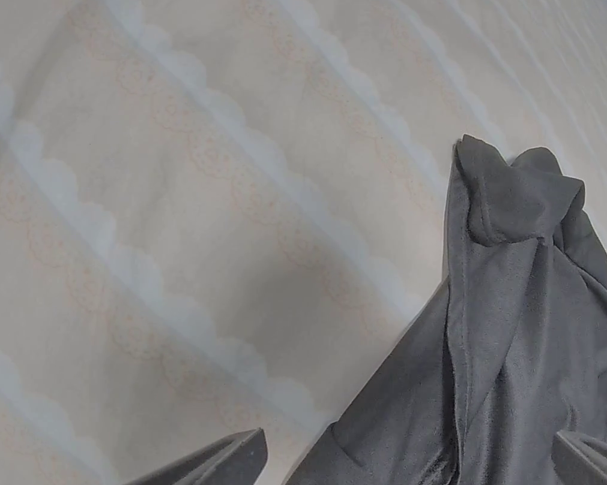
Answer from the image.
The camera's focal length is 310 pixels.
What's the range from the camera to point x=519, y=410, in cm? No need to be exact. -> approximately 15 cm
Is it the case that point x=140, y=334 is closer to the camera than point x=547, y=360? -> yes
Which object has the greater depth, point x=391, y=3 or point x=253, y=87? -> point x=391, y=3
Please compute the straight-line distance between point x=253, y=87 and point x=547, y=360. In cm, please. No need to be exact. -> approximately 27 cm
